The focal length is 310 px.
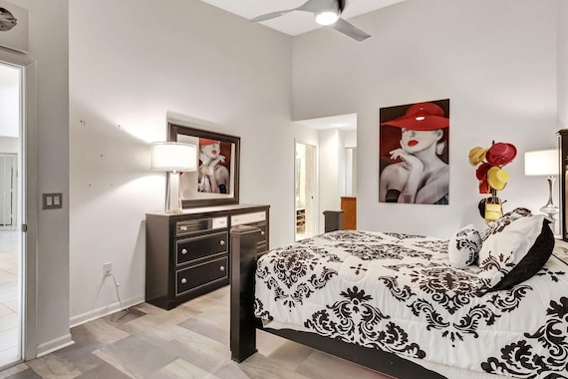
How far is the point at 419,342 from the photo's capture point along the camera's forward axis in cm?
157

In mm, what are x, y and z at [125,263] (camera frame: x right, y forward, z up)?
(-1590, 3193, -743)

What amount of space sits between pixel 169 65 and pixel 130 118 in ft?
2.65

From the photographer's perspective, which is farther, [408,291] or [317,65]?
[317,65]

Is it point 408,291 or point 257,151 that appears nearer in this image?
point 408,291

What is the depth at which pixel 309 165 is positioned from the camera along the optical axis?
6482mm

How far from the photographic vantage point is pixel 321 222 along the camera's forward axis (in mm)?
6279

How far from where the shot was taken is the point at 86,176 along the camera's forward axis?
2887 millimetres

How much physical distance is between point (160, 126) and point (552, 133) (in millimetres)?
4240

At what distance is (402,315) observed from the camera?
5.32ft

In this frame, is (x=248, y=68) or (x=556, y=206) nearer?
(x=556, y=206)

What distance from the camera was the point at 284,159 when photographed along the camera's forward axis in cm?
527

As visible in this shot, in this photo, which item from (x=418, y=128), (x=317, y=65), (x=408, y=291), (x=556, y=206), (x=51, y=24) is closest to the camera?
(x=408, y=291)

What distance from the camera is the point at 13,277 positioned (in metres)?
4.04

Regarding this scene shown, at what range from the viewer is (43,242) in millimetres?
2314

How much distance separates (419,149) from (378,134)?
0.62 m

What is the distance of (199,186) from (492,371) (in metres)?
3.24

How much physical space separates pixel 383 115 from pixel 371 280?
317 centimetres

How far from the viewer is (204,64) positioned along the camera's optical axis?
3.96 metres

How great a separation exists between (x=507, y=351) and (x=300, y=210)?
19.6 ft

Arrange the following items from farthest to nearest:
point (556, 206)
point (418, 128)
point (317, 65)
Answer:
point (317, 65)
point (418, 128)
point (556, 206)

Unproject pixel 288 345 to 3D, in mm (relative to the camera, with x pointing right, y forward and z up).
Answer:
(36, 2406, -1192)

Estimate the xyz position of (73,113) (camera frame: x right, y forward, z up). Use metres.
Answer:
(-1.85, 2.80, 0.67)
